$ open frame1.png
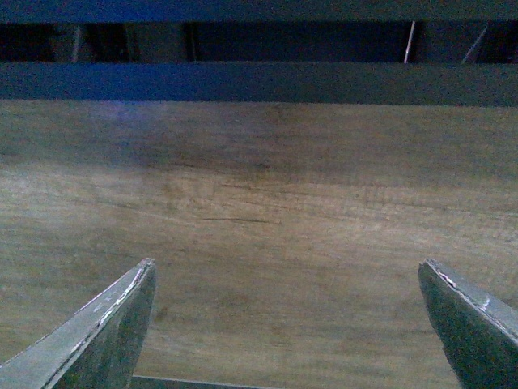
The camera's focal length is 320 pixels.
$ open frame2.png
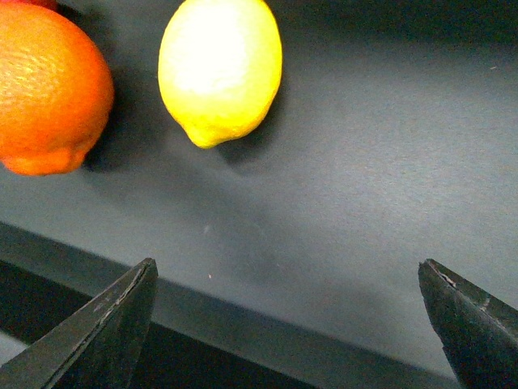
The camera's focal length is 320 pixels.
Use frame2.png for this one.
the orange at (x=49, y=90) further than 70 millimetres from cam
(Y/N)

Y

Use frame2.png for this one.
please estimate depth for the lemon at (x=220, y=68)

142 millimetres

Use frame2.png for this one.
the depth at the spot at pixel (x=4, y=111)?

148 millimetres

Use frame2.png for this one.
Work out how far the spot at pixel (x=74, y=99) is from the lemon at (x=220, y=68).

82 millimetres

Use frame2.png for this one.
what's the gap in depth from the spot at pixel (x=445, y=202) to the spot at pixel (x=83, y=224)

54 millimetres

